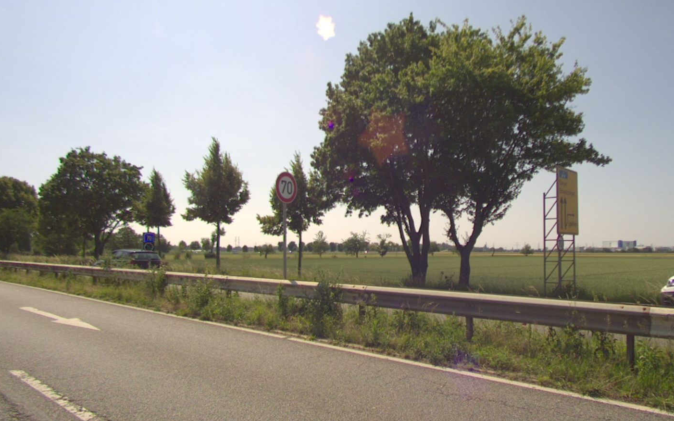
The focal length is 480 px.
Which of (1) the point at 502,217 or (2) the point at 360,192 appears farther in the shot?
(2) the point at 360,192

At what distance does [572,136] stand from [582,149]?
5.85 feet

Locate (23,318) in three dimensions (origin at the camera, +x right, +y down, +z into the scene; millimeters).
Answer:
(-6535, 2204, 10407)

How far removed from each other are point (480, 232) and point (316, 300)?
14353 millimetres

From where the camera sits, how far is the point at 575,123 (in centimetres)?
1919

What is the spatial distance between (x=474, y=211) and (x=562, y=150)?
4.53 m

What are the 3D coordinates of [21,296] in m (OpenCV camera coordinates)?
(-9.39, 2.53, 14.89)

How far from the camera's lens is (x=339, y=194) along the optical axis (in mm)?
28845

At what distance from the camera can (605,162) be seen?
758 inches

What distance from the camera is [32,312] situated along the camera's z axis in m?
11.3

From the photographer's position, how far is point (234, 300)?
10.3 metres

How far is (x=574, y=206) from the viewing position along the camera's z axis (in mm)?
16715

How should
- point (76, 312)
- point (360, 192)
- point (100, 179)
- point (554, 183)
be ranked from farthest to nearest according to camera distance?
1. point (100, 179)
2. point (360, 192)
3. point (554, 183)
4. point (76, 312)

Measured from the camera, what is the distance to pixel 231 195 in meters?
38.5

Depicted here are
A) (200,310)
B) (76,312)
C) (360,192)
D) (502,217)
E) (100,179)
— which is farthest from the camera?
(100,179)

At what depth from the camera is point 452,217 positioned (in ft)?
70.4

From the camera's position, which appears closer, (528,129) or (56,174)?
(528,129)

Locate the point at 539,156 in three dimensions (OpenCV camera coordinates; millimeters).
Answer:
(7942, -2059, 18370)

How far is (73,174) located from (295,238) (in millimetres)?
29171

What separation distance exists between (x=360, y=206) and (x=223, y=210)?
576 inches

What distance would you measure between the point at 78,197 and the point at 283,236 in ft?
109

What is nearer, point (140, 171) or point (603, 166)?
point (603, 166)

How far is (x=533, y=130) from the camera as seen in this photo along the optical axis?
21.1m
